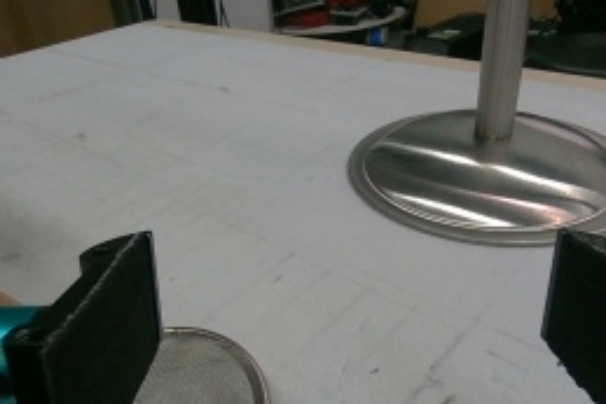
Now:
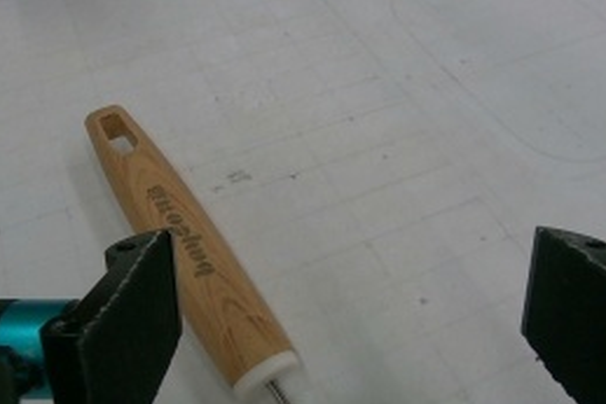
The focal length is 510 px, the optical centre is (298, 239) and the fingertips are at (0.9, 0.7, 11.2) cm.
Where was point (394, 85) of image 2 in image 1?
[134, 174]
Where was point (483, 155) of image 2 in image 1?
[206, 190]
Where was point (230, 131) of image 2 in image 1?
[0, 235]
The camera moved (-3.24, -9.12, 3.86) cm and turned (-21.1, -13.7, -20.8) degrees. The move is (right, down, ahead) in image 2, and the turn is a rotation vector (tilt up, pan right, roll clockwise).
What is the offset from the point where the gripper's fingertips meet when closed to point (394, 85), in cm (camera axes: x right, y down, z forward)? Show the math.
Same point in image 1: (134, 174)
Lens distortion: small
With the camera's turn undone = (134, 174) rotated by (21.1, 13.7, 20.8) degrees = (319, -65)
Parallax in y = -65 - 85 = -150 px
Pixels from centre = -65 - 239 = -304 px
Depth = (focal length * move down - pixels from centre * move ahead) / parallax = (510 * (-9.12) - (-304) * 3.86) / (-150) = (-4651.2 - (-1173.44)) / (-150) = -3477.76 / (-150) = 23.2 cm
Right of the camera = (x - centre x) * depth / focal length = (394 - 298) * 23.2 / 510 = 4.4 cm
Down from the camera = (y - centre y) * depth / focal length = (85 - 239) * 23.2 / 510 = -7.0 cm
Offset = (right, down, depth) - fingertips = (4.4, -7.0, 23.2) - (0.9, 0.7, 11.2) = (3.5, -7.7, 12.0) cm
Would the fingertips close on that exact spot? no
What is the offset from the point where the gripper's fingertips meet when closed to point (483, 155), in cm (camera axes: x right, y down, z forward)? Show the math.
Same point in image 1: (206, 190)
Lens distortion: small
With the camera's turn undone = (206, 190) rotated by (21.1, 13.7, 20.8) degrees = (387, -22)
Parallax in y = -22 - 155 = -177 px
Pixels from centre = -22 - 239 = -261 px
Depth = (focal length * move down - pixels from centre * move ahead) / parallax = (510 * (-9.12) - (-261) * 3.86) / (-177) = (-4651.2 - (-1007.46)) / (-177) = -3643.74 / (-177) = 20.6 cm
Right of the camera = (x - centre x) * depth / focal length = (483 - 298) * 20.6 / 510 = 7.5 cm
Down from the camera = (y - centre y) * depth / focal length = (155 - 239) * 20.6 / 510 = -3.4 cm
Offset = (right, down, depth) - fingertips = (7.5, -3.4, 20.6) - (0.9, 0.7, 11.2) = (6.6, -4.1, 9.4) cm
Would the fingertips close on that exact spot? no
